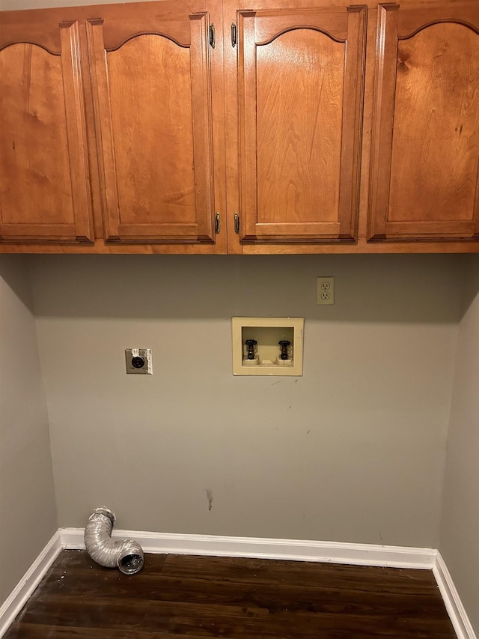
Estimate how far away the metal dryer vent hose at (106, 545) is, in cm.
196.3
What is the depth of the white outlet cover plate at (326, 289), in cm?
177.9
